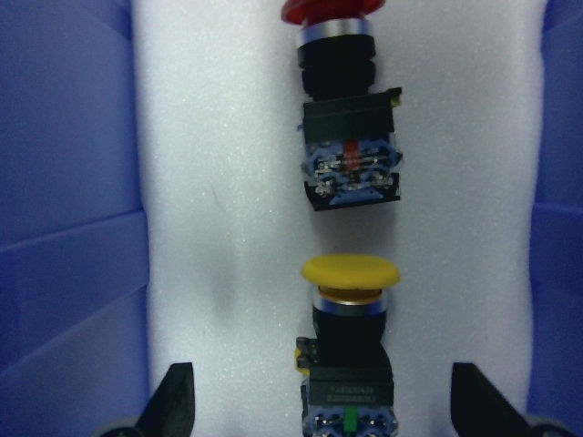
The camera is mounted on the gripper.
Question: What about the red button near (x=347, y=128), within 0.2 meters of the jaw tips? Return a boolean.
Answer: True

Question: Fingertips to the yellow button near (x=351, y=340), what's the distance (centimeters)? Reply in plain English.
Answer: Straight-line range from the fingertips to the yellow button near (x=351, y=340): 1.5 centimeters.

